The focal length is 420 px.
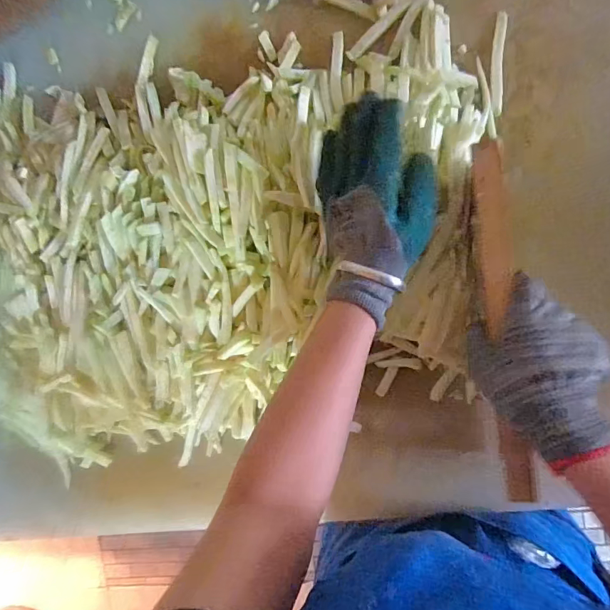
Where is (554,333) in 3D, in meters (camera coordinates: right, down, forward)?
(0.189, 0.021, 0.319)

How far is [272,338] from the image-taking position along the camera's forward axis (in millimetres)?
430

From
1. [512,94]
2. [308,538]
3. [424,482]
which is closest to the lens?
[308,538]

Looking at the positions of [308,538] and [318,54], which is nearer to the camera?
[308,538]

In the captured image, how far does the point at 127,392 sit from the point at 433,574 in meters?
0.359

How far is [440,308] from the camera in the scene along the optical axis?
415 millimetres

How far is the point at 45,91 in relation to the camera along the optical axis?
51.6 centimetres

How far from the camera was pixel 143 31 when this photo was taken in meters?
0.495

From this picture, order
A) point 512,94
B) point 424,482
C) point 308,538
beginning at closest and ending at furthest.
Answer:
point 308,538 → point 512,94 → point 424,482

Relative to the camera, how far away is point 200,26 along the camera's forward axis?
1.606 ft

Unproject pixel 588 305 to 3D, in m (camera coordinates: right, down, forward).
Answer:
(0.297, 0.000, 0.442)

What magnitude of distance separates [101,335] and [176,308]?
0.088 meters

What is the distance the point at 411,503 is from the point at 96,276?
0.437m

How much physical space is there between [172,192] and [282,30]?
0.733 ft

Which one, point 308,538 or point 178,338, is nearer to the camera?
point 308,538

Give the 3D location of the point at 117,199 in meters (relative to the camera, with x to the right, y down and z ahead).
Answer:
(-0.198, -0.112, 0.445)

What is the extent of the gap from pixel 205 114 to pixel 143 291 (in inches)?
7.79

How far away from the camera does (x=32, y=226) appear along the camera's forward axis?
0.465 metres

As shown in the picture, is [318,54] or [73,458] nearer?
[318,54]

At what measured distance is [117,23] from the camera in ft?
1.635

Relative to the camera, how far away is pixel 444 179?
1.320ft

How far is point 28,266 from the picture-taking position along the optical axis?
47.1cm

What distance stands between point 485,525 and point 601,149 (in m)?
0.397
